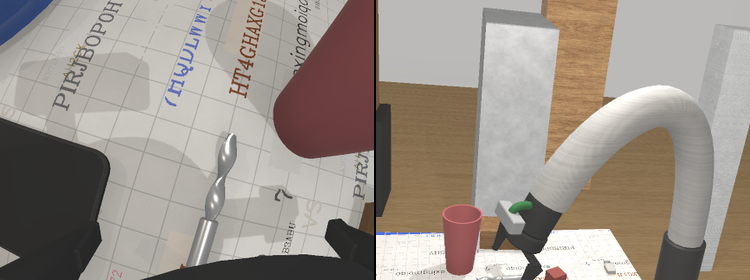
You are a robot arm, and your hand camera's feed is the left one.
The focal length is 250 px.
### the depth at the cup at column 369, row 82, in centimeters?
5.7cm

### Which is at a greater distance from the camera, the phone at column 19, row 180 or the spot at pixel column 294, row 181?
The spot at pixel column 294, row 181

